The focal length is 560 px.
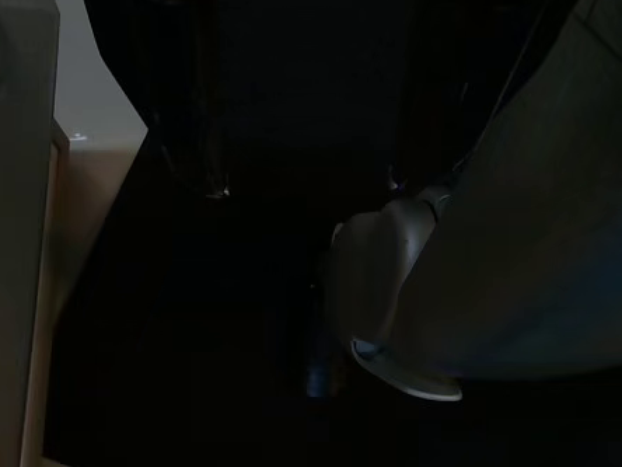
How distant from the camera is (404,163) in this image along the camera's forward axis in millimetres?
102

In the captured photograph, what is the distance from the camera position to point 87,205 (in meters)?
0.68

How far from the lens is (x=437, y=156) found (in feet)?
0.31

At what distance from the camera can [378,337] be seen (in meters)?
0.33

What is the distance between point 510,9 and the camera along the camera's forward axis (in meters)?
0.07

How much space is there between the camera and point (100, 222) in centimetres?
67.3

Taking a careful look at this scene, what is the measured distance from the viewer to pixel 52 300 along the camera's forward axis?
0.65m

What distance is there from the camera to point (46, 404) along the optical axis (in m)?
0.61

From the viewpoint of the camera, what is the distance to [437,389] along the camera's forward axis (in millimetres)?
314
